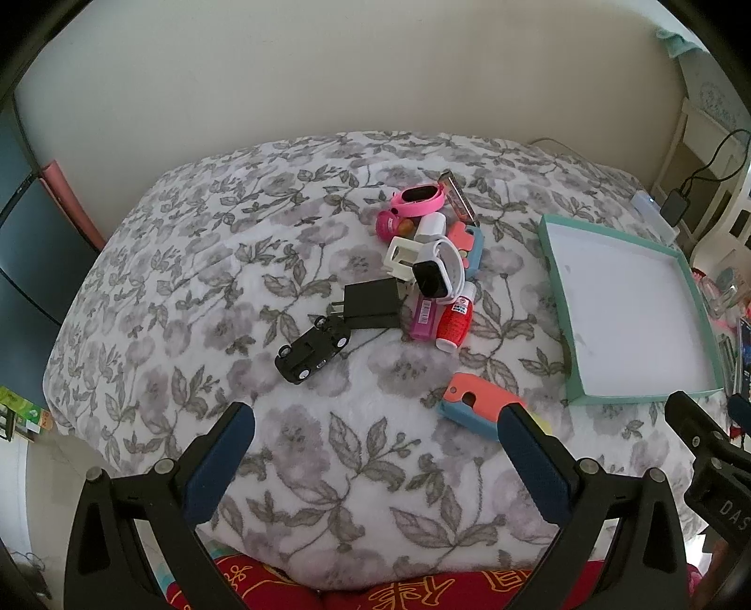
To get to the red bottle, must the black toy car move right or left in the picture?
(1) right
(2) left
(1) right
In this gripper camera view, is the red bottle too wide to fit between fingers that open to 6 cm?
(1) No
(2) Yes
(1) No
